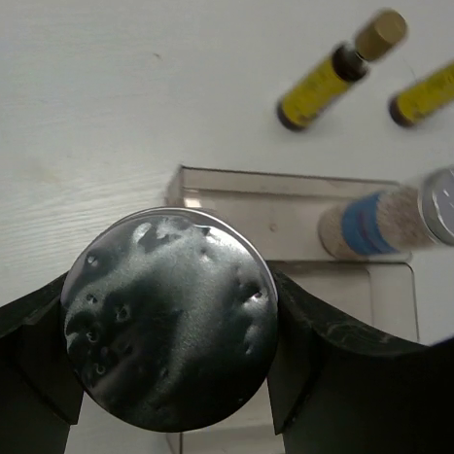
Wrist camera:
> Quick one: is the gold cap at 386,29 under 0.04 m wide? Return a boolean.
True
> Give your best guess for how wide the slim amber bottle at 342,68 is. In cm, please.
About 3 cm
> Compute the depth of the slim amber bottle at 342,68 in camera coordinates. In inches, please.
About 13 in
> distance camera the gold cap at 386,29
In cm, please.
About 28 cm
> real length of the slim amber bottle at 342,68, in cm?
About 16 cm
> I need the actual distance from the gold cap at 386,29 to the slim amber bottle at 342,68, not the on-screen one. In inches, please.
About 2 in
